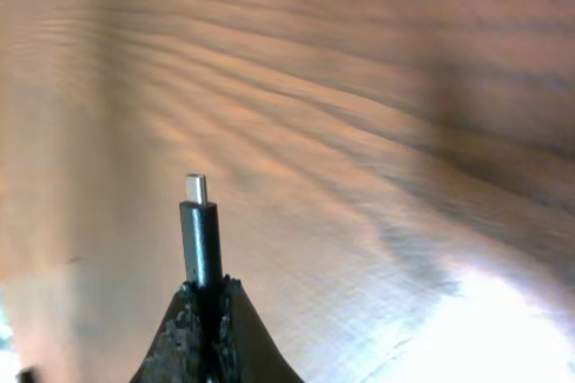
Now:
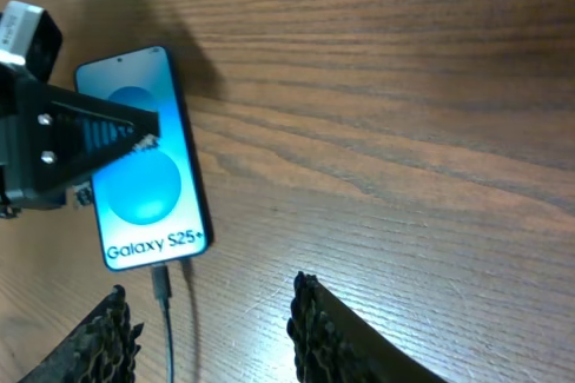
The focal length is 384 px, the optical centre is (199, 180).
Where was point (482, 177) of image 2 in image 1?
out of view
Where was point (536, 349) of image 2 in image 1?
out of view
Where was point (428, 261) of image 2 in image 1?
out of view
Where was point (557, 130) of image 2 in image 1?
out of view
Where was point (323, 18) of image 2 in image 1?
out of view
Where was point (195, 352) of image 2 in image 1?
out of view
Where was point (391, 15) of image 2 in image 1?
out of view
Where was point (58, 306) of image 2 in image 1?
[125, 342]
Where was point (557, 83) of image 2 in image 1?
out of view
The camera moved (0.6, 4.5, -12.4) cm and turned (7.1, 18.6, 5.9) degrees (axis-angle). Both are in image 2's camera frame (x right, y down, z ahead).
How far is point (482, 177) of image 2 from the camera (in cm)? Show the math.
Match in image 1: out of view, so can't triangulate
Estimated depth ~ 17.9 cm
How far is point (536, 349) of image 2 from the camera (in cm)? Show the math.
Match in image 1: out of view, so can't triangulate
Estimated depth ~ 16.8 cm
